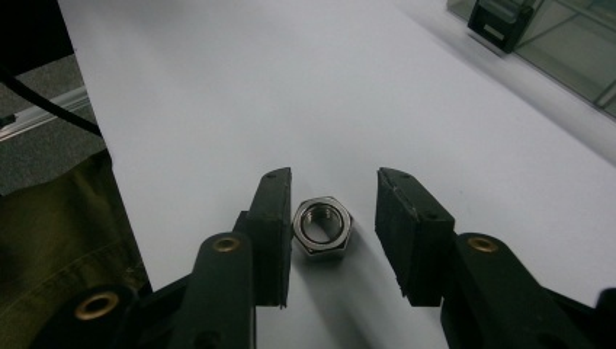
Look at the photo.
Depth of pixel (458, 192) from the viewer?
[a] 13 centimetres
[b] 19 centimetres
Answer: a
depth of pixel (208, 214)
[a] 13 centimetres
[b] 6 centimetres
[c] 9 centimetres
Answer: a
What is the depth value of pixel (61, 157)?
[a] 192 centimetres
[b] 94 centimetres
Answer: b
